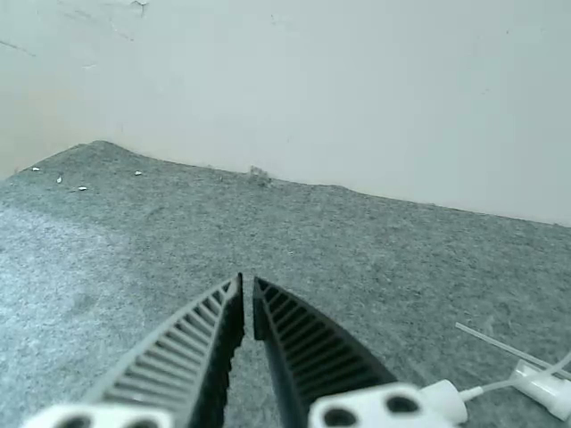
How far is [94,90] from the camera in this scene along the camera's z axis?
0.56 metres

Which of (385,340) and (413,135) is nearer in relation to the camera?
(385,340)

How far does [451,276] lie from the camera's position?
40.4 cm

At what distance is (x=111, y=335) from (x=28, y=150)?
1.498 feet

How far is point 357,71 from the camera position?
453 mm

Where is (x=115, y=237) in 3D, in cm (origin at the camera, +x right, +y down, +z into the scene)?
(-17.3, 2.8, 43.7)

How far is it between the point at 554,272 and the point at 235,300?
0.42 metres

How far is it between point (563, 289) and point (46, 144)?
710 millimetres

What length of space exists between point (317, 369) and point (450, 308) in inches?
12.87

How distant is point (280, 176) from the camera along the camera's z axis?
0.56m

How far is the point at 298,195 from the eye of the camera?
20.21 inches

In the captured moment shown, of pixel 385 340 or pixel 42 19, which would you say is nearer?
pixel 385 340

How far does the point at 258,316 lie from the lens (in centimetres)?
11.9

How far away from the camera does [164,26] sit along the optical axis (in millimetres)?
483

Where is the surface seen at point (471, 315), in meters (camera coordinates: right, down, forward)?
(0.175, 0.093, 0.367)

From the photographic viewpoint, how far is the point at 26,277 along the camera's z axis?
383 mm

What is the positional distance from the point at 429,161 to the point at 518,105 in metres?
0.11

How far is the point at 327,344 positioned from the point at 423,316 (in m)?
0.30

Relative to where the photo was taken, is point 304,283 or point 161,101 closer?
point 304,283

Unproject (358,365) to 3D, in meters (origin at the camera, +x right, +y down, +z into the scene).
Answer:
(0.017, 0.033, 0.087)

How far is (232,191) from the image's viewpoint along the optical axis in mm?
517
